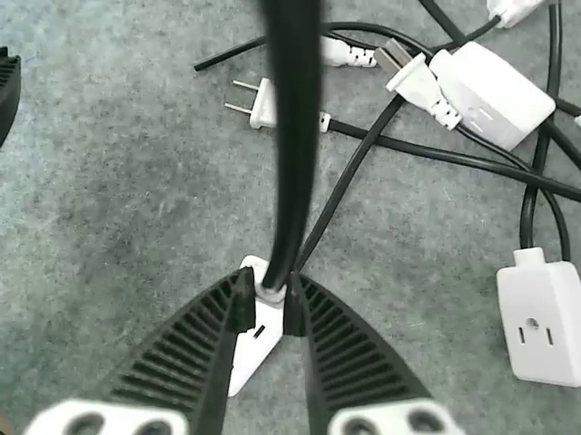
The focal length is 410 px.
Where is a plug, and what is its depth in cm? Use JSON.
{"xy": [539, 292], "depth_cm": 17.4}
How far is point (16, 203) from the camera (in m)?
0.208
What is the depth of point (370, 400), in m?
0.082
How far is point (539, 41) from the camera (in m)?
0.202
